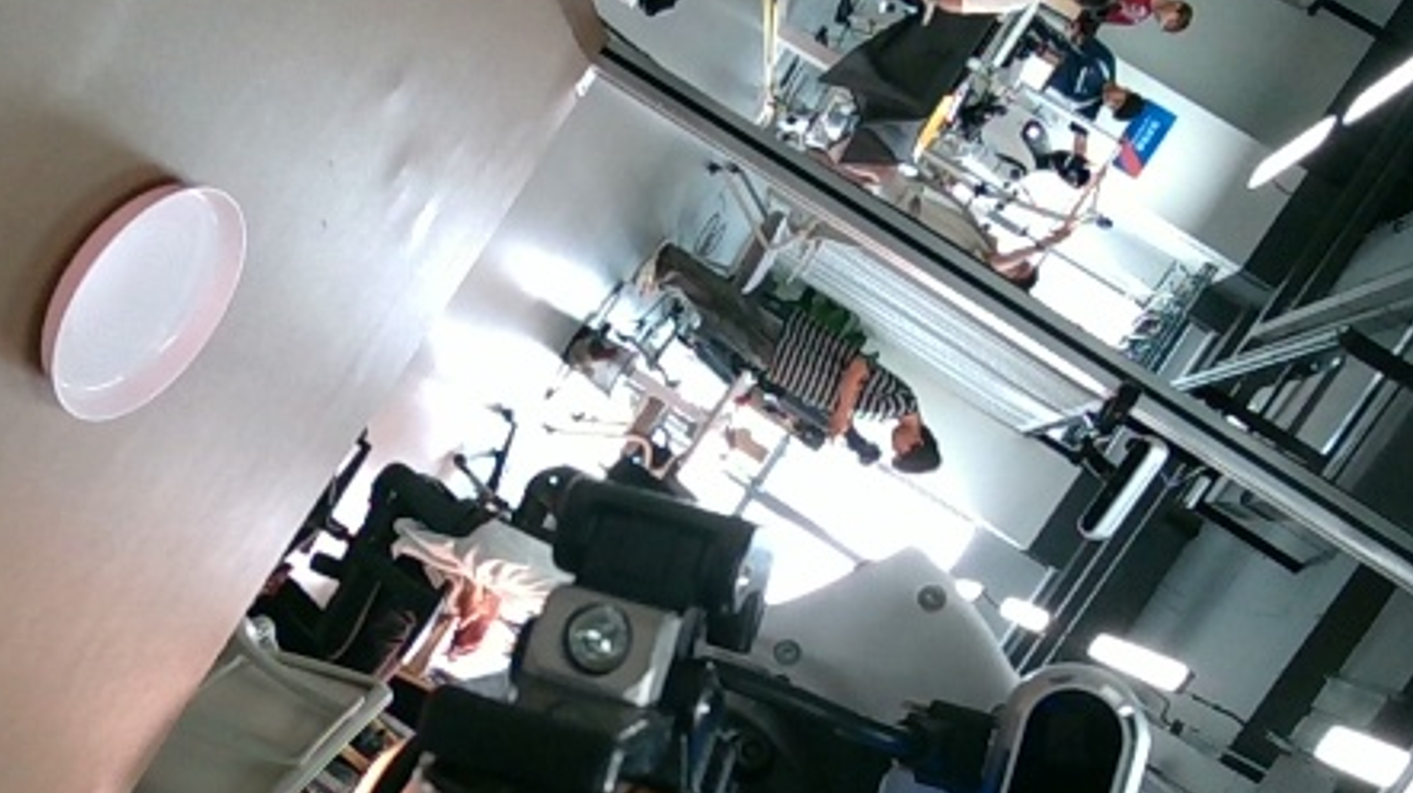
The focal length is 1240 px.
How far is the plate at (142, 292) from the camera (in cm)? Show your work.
Physical size ≈ 18.0 cm
Opposite edges: (68, 407), (213, 189)
Size in the image = √((213 - 68)² + (407 - 189)²) = 262 px
Distance from the camera = focal length × physical size / size in the image = 1240 × 18.0 / 262 = 85.2 cm
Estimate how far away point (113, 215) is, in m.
0.775
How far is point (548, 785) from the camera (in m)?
0.142
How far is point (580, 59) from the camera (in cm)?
138.3
